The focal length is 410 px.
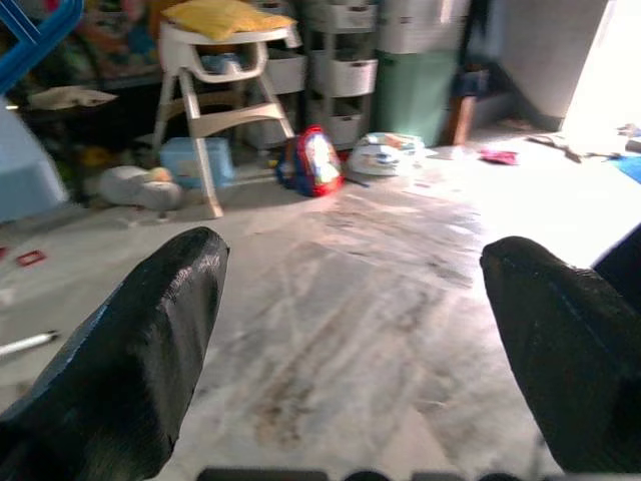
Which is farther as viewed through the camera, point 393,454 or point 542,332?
point 393,454

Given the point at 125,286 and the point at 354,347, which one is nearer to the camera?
the point at 125,286

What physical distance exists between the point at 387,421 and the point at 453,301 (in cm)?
47.0

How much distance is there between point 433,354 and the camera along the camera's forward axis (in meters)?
1.076

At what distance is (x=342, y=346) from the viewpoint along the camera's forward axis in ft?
3.579

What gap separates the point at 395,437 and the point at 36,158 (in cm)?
83.9

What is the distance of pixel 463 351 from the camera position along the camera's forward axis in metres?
1.084

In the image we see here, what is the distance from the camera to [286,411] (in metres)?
0.931

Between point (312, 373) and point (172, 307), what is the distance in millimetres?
1001

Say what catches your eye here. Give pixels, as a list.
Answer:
- white high chair (224, 89)

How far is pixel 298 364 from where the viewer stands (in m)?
1.038

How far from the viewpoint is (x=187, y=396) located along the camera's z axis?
8.0cm

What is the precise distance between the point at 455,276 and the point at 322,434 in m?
0.703

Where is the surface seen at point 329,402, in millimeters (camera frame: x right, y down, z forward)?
(20, 389, 952)

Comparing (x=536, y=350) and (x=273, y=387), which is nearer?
(x=536, y=350)

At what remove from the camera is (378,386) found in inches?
38.99

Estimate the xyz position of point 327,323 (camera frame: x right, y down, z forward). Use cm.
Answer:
(1.8, 24.8, 115.9)

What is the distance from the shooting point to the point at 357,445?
87.2 cm
